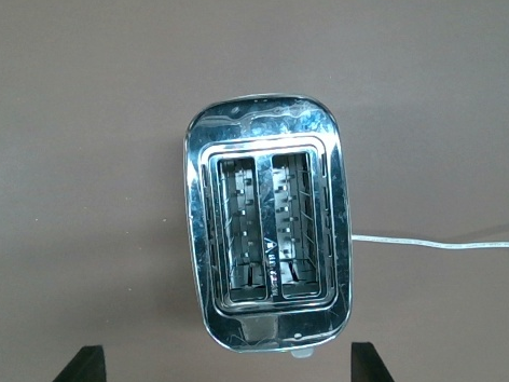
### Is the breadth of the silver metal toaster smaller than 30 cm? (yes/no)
Yes.

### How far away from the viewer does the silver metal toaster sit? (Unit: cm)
Roughly 39.6 cm.

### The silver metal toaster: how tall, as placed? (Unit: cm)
It stands 18.2 cm high.

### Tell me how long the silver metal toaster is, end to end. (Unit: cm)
Roughly 24.3 cm at its longest.

